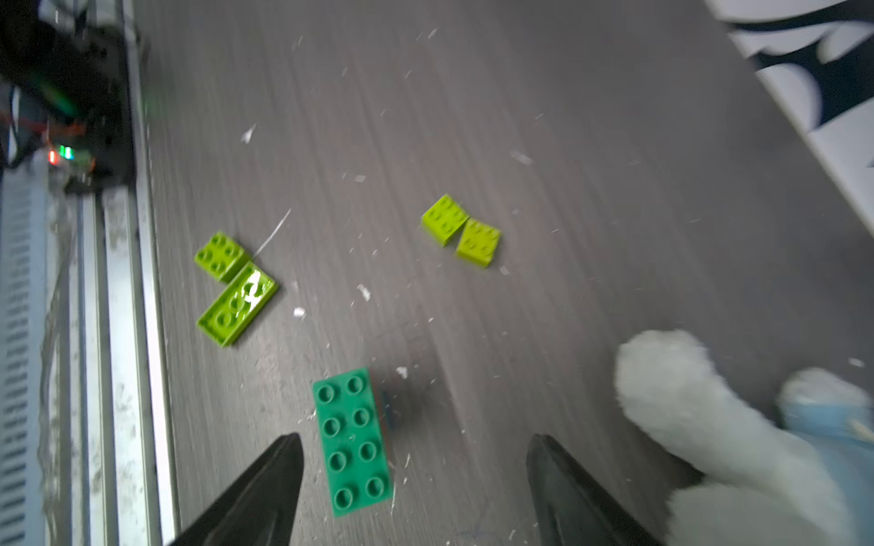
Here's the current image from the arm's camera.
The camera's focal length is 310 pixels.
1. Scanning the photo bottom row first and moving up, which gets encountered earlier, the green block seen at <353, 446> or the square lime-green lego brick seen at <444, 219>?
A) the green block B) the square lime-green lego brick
A) the green block
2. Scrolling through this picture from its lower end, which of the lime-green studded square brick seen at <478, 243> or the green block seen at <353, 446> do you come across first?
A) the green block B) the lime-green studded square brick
A) the green block
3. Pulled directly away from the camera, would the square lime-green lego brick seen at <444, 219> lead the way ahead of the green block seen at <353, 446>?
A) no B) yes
B) yes
